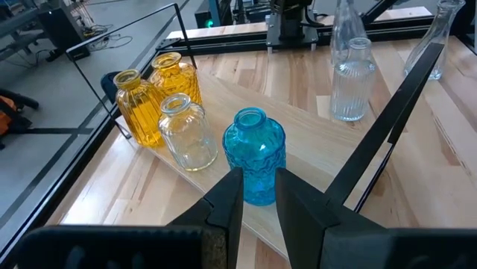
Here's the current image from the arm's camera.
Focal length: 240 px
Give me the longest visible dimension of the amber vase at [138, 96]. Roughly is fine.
Probably 5 inches.

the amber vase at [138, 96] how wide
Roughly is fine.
It measures about 2 inches.

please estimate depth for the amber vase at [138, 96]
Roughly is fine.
It's 13 inches away.

